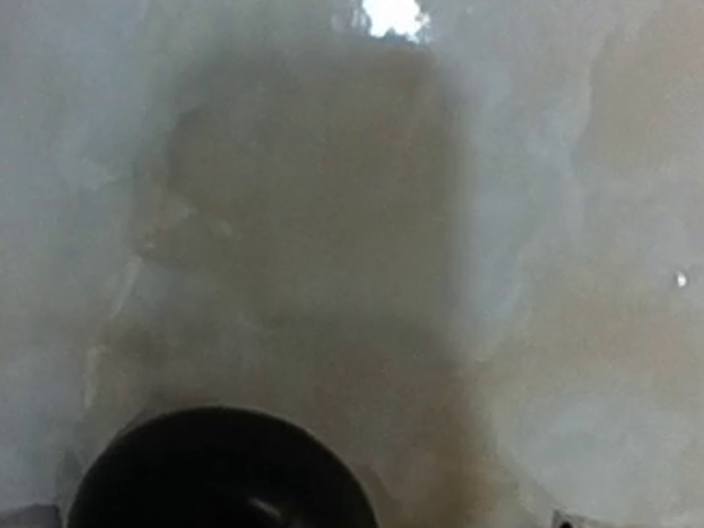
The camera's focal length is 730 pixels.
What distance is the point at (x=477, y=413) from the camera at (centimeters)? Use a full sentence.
The camera is separated from the point at (x=477, y=413) by 9.7cm.
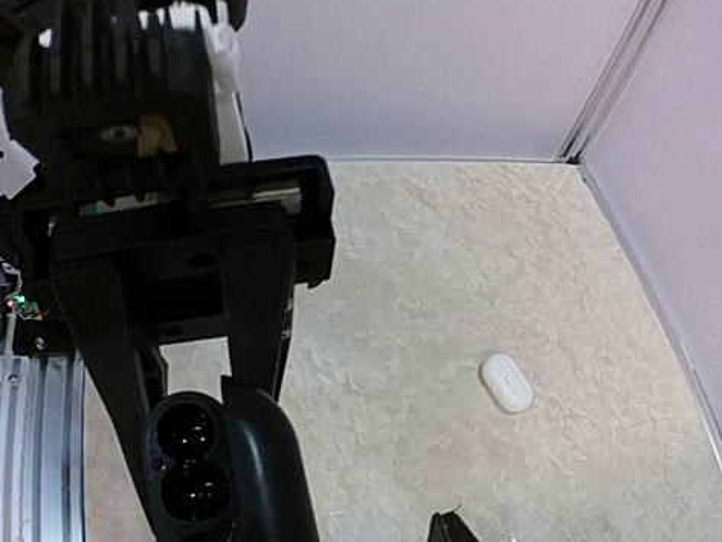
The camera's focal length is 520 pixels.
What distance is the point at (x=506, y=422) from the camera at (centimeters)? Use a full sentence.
The camera is separated from the point at (x=506, y=422) by 50.9cm.
